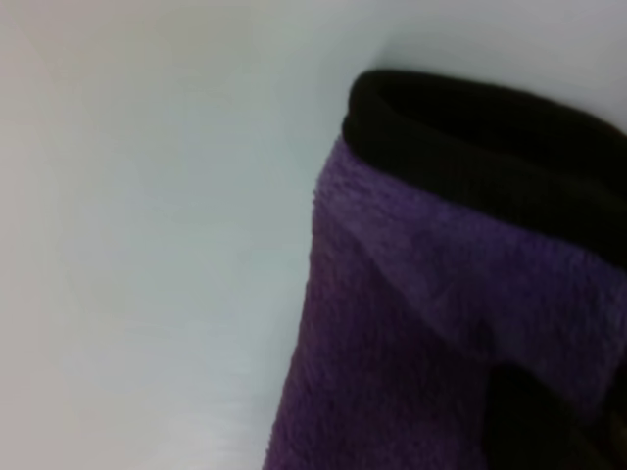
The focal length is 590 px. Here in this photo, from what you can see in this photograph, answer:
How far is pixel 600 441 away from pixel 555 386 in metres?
0.016

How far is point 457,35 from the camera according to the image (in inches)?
5.00

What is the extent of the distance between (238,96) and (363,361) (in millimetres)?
67

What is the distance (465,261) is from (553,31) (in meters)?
0.051

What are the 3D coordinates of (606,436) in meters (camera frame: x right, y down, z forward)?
(0.054, 0.036, 0.109)

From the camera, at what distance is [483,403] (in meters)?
0.124

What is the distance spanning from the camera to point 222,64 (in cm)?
13.5

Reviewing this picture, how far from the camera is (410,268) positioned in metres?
0.134

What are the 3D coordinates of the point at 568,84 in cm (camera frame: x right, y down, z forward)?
(5.4, -3.3, 12.6)

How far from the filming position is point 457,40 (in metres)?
0.127

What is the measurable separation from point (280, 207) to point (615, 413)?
0.262 ft

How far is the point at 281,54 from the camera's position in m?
0.133

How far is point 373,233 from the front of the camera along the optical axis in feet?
0.443

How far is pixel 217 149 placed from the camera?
0.139 meters

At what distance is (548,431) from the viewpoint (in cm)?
9.6

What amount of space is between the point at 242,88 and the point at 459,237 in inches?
2.33

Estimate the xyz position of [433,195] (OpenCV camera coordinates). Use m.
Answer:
(0.028, -0.010, 0.132)
